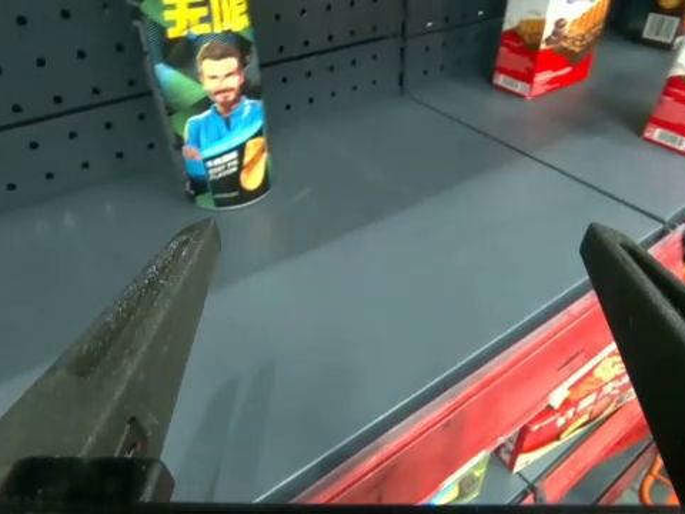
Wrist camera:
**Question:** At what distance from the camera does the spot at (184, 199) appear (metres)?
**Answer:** Roughly 0.364 m

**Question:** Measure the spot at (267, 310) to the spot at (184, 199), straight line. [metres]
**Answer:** Roughly 0.139 m

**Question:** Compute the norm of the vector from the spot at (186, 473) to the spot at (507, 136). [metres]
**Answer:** Roughly 0.377 m

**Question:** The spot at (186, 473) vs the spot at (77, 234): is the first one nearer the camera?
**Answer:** Yes

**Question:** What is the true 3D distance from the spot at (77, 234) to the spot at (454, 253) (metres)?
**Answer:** Roughly 0.258 m

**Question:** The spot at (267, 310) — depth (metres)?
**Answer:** Roughly 0.275 m

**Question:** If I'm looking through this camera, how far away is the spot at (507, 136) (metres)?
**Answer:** Roughly 0.430 m

